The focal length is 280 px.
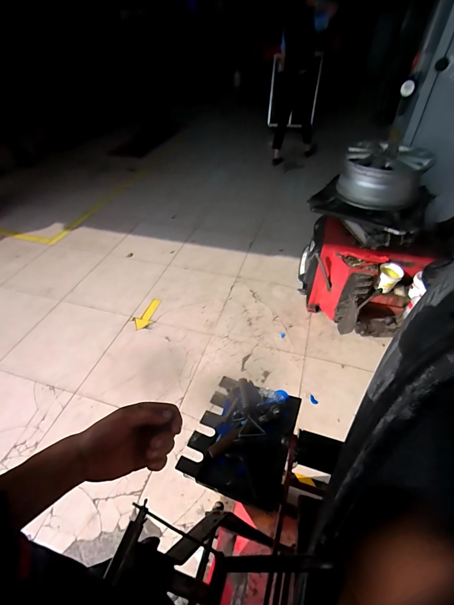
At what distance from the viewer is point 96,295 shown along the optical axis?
90.15 inches

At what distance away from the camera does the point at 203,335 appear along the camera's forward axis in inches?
73.67

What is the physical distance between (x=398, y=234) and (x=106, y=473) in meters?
1.48

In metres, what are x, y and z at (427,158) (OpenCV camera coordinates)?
(0.955, -0.689, 1.346)

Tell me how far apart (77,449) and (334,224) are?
5.461 ft

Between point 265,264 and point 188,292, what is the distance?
681mm

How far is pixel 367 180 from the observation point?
4.377 ft

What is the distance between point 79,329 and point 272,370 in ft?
4.37

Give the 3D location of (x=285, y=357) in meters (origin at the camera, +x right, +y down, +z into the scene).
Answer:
(0.354, 0.338, 1.718)

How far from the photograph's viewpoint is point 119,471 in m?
0.35

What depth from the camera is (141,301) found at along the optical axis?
210.6cm

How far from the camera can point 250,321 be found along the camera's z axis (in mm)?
1963

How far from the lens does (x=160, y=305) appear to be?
2106 millimetres

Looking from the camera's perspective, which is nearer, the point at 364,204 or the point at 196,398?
the point at 364,204

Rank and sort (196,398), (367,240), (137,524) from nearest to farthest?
(137,524) → (367,240) → (196,398)

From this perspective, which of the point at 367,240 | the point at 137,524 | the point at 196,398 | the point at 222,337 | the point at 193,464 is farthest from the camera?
the point at 222,337

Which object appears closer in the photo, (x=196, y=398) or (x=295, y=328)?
(x=196, y=398)

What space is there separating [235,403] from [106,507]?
1056 millimetres

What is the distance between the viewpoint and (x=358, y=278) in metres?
1.54

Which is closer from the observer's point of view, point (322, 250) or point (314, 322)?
point (322, 250)

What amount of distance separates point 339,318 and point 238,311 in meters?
0.68

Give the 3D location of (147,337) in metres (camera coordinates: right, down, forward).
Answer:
(-0.546, 0.241, 1.940)

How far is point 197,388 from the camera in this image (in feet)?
5.40
